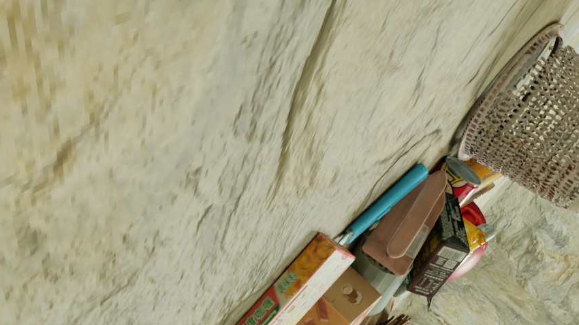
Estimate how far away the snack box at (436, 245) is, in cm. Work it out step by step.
Edge pixels: (455, 196), (409, 292)
Real size parallel to the image plane ≈ 14.9 cm
Size in the image = √((455 − 409)² + (292 − 196)²) = 106 px
Focal length ≈ 630 px
Distance from the camera = focal length × real size ÷ size in the image = 630 × 14.9 ÷ 106 = 88.6 cm
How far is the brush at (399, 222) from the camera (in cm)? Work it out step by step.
Edge pixels: (443, 171), (381, 264)
Real size parallel to the image plane ≈ 14.3 cm
Size in the image = √((443 − 381)² + (264 − 171)²) = 112 px
Distance from the camera = focal length × real size ÷ size in the image = 630 × 14.3 ÷ 112 = 80.4 cm
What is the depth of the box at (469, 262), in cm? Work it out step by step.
Edge pixels: (474, 202), (400, 298)
Real size parallel to the image plane ≈ 21.0 cm
Size in the image = √((474 − 400)² + (298 − 202)²) = 121 px
Distance from the camera = focal length × real size ÷ size in the image = 630 × 21.0 ÷ 121 = 109.3 cm
